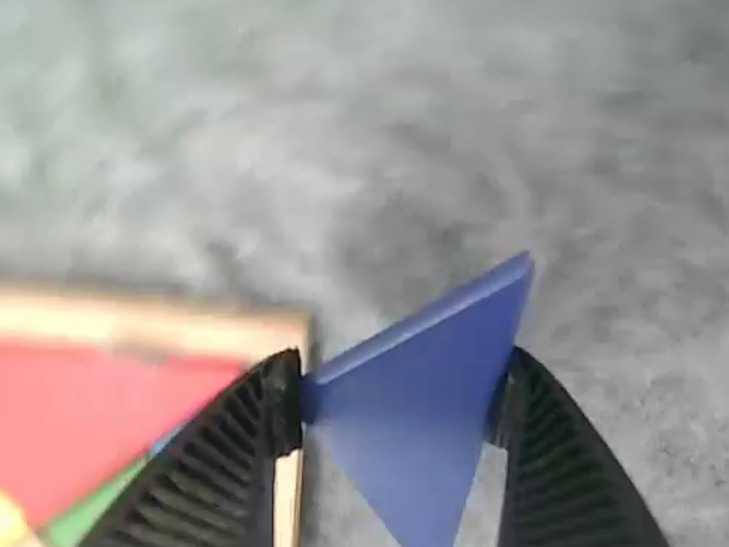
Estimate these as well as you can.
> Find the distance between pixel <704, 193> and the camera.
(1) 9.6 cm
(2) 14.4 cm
(2)
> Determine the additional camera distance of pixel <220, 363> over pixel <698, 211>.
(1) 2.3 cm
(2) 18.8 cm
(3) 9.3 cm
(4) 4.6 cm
(1)
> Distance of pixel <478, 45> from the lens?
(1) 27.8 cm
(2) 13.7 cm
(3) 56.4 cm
(2)
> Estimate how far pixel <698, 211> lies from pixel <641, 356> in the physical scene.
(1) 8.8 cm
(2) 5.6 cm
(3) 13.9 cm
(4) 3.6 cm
(4)
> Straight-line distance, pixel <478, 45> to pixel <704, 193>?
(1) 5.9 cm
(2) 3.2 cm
(1)
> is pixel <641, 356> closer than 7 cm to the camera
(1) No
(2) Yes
(1)
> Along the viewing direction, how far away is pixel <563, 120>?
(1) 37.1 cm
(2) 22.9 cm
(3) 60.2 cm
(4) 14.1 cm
(4)
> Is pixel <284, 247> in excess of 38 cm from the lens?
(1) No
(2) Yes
(1)
